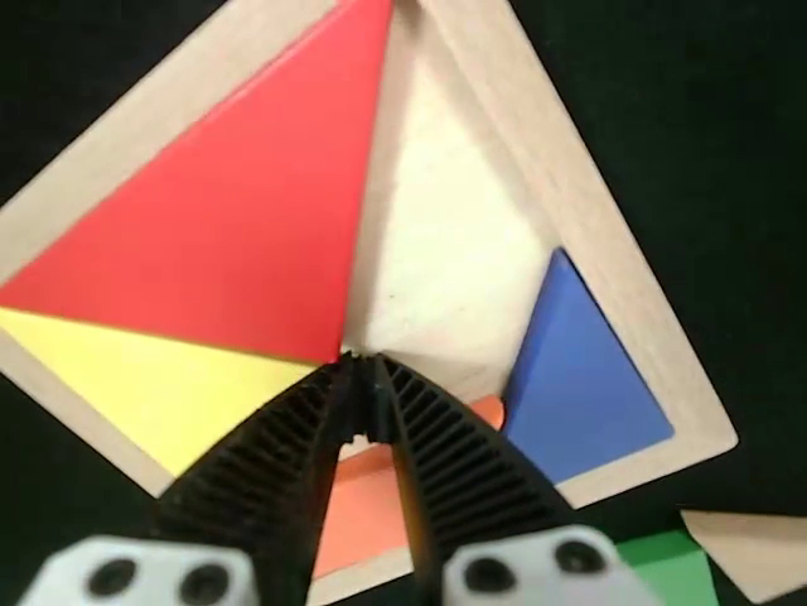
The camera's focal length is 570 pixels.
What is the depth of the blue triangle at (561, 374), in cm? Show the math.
Real span: about 3.0 cm
Endpoints: (506, 409), (618, 340)
Span in the image = sqrt((618 - 506)^2 + (409 - 340)^2) = 132 px
Depth = focal length * real span / span in the image = 570 * 3.0 / 132 = 13.0 cm
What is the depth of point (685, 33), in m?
0.093
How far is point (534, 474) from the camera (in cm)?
9.4
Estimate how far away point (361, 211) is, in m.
0.113
